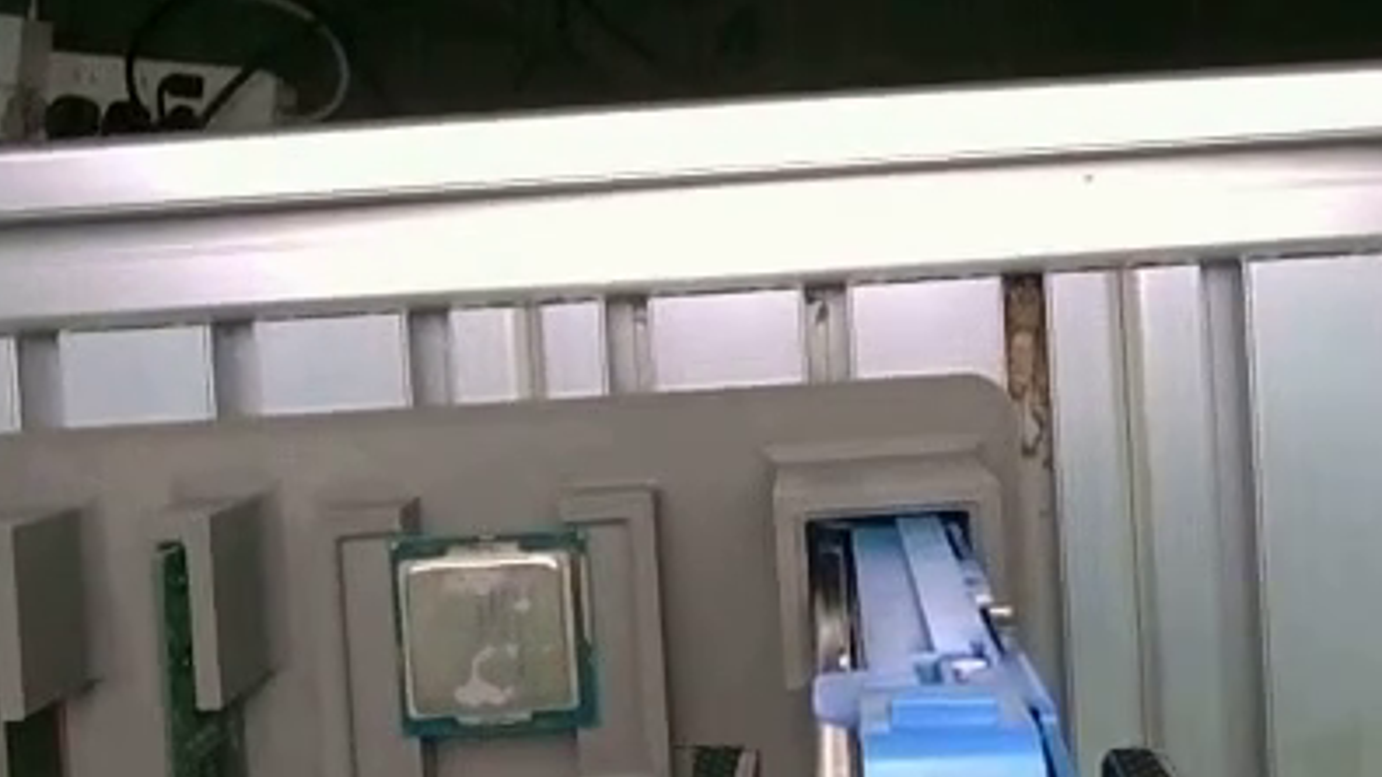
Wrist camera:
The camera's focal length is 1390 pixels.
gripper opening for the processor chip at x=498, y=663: 0.035 meters
